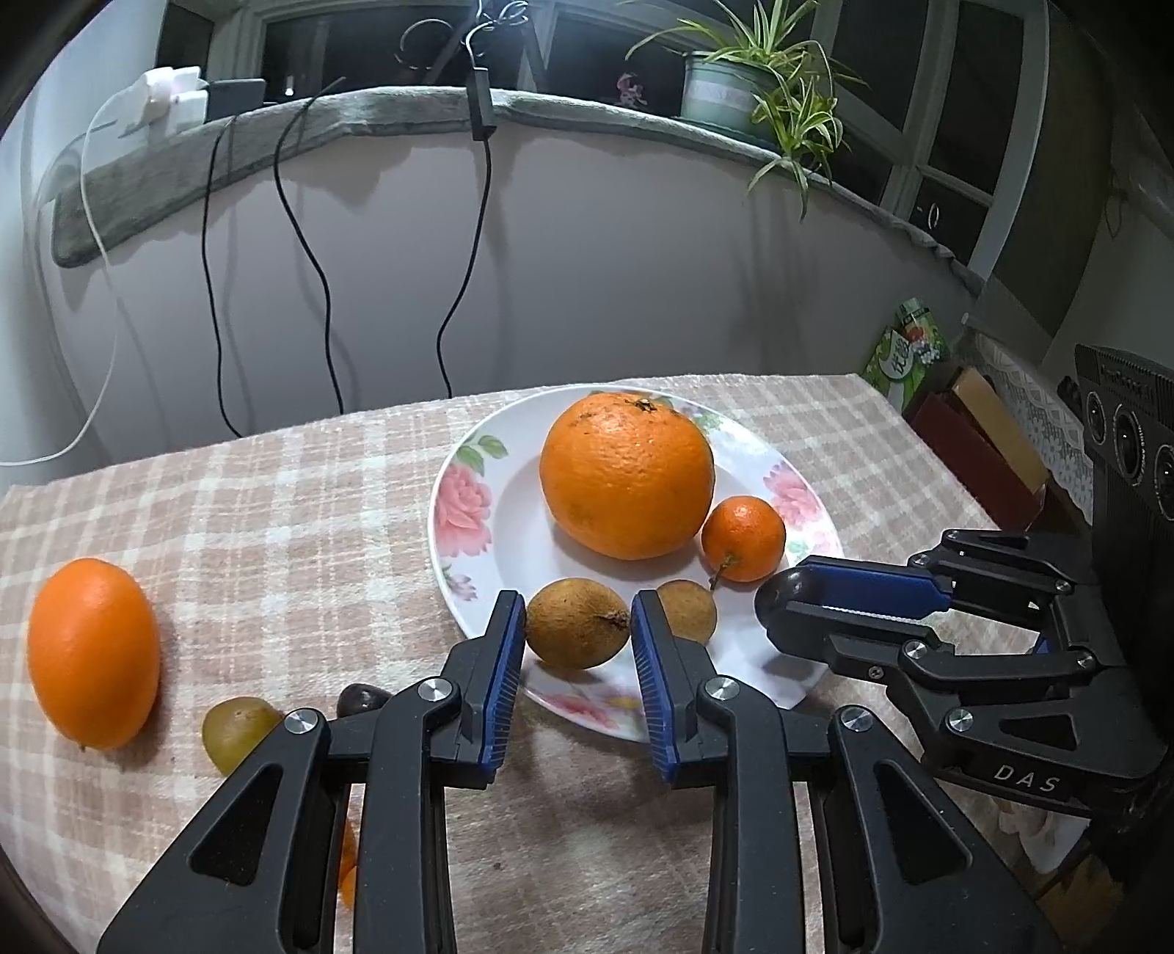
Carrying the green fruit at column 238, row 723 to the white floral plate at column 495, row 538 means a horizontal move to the right in the frame.
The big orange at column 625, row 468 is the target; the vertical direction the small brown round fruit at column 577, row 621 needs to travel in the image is up.
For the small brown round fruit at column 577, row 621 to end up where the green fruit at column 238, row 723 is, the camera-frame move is 107 millimetres to the left, 40 millimetres down and 18 millimetres back.
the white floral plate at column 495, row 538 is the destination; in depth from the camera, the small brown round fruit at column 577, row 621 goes farther
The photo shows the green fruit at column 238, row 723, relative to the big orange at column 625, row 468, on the left.
